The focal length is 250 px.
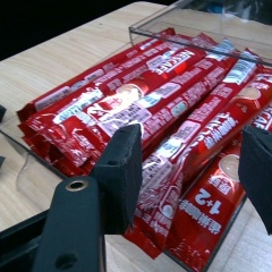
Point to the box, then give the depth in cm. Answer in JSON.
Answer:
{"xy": [247, 47], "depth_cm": 17.3}

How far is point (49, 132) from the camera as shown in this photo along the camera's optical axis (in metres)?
0.138

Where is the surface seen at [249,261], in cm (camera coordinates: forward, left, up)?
(16.7, -8.2, -9.0)

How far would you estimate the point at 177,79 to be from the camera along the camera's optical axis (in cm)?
15.0

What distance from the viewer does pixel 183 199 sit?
112 mm

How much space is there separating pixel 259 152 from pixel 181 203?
0.046 metres

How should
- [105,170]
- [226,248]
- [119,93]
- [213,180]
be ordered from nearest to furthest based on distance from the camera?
[105,170], [213,180], [119,93], [226,248]

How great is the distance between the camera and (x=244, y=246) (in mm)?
174

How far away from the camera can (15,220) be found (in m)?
0.228

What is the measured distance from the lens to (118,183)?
7.1 cm

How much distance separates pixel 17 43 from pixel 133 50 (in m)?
0.724

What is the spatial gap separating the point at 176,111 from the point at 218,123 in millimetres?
28

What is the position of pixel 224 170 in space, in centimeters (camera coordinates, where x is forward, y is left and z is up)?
(11.6, -4.4, -1.7)

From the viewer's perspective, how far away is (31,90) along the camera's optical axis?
0.384 metres

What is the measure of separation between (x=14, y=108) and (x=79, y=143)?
268mm

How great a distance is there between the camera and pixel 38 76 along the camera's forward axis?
0.409 metres

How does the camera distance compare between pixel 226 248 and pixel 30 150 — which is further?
pixel 226 248

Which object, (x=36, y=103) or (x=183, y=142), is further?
(x=36, y=103)
